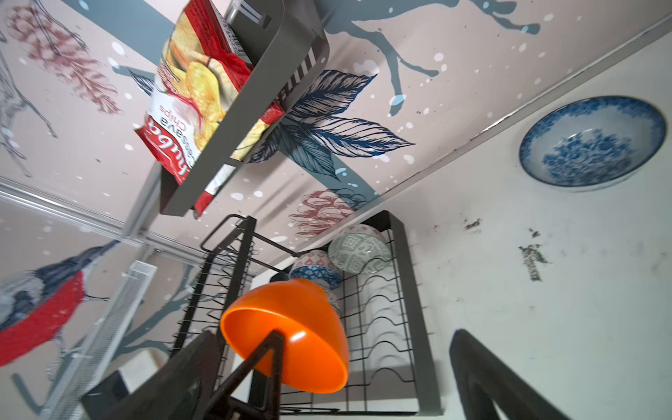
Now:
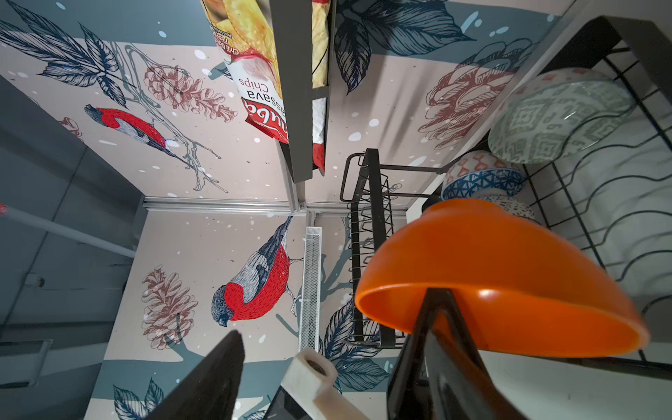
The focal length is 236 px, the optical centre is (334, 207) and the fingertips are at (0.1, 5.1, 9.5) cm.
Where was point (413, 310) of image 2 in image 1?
[254, 343]
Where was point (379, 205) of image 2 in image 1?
[242, 266]
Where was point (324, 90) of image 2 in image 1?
[238, 162]
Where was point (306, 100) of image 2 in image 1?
[219, 161]
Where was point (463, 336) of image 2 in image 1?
[277, 370]
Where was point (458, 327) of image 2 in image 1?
[277, 363]
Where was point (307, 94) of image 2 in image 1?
[223, 159]
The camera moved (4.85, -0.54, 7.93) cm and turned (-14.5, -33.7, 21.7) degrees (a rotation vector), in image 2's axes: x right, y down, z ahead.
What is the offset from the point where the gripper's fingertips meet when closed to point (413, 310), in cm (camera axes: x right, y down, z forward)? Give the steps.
In image 1: (254, 343)
Lens distortion: small, but non-square pixels can throw off triangulation
Estimated depth ~ 17.1 cm
Right of the camera ~ 5.8 cm
Down from the camera ~ 7.0 cm
Offset = (right, down, depth) - fingertips = (5.8, 7.0, 17.1) - (0.1, 5.1, 9.5) = (5.7, 1.9, 7.6) cm
Between the fingers? no
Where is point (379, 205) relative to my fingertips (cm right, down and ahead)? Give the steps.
In image 1: (242, 266)
Lens distortion: small, but non-square pixels can throw off triangulation
Estimated depth ~ 33.6 cm
Right of the camera = (x - centre x) * depth / focal length = (379 - 334) * 33.6 / 236 = 6.4 cm
Down from the camera = (y - centre y) * depth / focal length = (205 - 207) * 33.6 / 236 = -0.3 cm
Offset = (right, down, depth) - fingertips = (6.4, -0.3, 33.6) - (0.1, 5.1, 9.5) = (6.3, -5.4, 24.1) cm
Between the fingers? no
